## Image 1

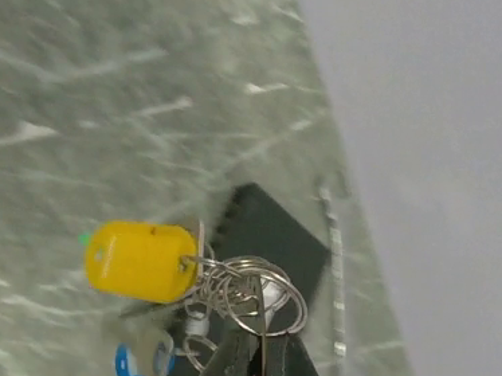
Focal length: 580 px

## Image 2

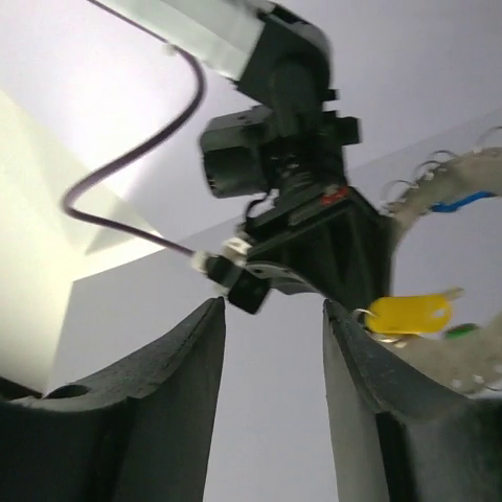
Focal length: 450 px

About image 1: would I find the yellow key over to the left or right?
left

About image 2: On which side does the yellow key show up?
right

